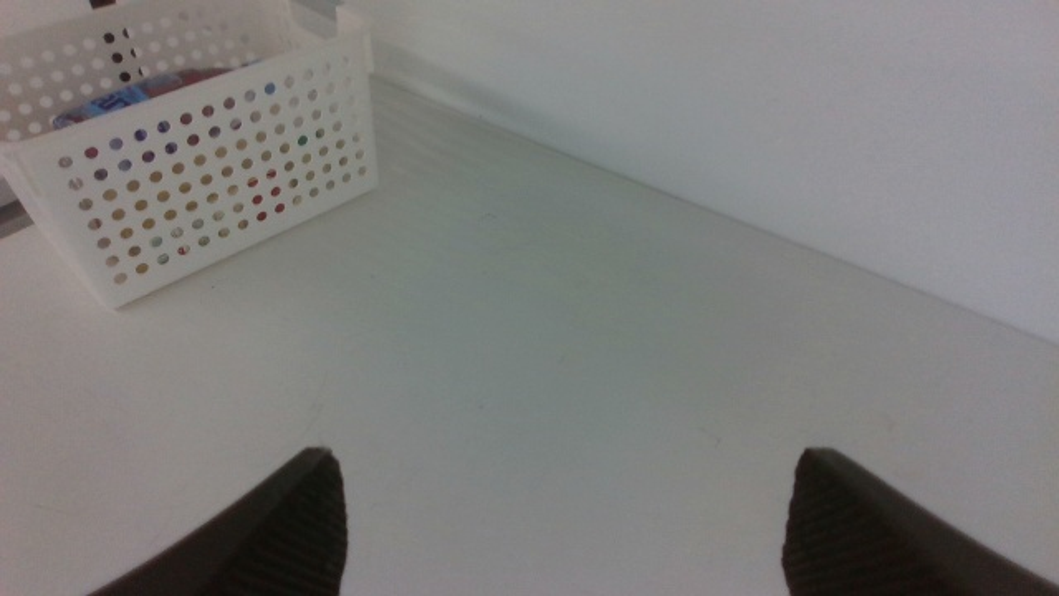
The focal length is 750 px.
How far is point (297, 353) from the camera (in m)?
0.52
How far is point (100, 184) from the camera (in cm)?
46.2
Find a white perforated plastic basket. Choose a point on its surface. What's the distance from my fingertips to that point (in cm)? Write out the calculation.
Where the fingertips would meet: pixel (571, 498), depth ≈ 11.9 cm
White perforated plastic basket: pixel (171, 181), depth ≈ 49.6 cm
Forward = object depth - fingertip depth = 49.6 - 11.9 = 37.7 cm
Right of the fingertips ≈ -24.3 cm
Down from the fingertips ≈ -10.9 cm
Total distance = sqrt(forward^2 + right^2 + down^2) = sqrt(37.7^2 + (-24.3)^2 + (-10.9)^2) = 46.2 cm
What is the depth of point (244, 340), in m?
0.53
